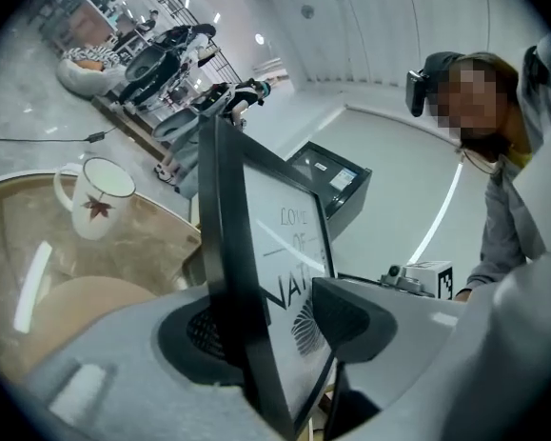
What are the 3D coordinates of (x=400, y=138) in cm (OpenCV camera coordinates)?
(141.2, -90.3, 117.1)

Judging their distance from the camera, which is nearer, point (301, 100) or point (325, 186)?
point (325, 186)

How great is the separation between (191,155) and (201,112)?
397 millimetres

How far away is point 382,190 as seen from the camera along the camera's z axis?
1.114 meters

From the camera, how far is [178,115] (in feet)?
3.184

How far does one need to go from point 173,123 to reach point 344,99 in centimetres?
230.9

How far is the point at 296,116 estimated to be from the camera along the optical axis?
5.905 feet

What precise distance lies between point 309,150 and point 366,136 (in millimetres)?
1316

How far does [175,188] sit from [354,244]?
5.767ft

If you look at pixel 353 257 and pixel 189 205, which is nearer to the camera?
pixel 353 257

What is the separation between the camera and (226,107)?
3.412ft

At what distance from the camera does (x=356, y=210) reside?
0.726 m

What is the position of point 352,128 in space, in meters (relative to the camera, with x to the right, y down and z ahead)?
(1.009, -1.193, 1.532)

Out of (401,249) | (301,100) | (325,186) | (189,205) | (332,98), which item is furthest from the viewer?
(301,100)

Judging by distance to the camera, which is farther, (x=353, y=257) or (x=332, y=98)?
(x=332, y=98)

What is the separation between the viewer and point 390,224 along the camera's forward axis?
3.240 ft

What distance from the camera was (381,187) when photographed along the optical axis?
1.129m

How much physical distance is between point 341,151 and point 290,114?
107.7 centimetres

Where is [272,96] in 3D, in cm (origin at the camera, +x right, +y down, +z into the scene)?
(-6.5, -281.0, 262.5)

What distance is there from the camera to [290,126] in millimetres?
1748

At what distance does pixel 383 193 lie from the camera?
1102 millimetres

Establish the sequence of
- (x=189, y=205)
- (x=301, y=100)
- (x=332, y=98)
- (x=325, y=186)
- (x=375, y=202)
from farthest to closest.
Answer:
(x=301, y=100) > (x=332, y=98) > (x=189, y=205) > (x=375, y=202) > (x=325, y=186)

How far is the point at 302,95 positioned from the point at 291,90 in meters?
0.634
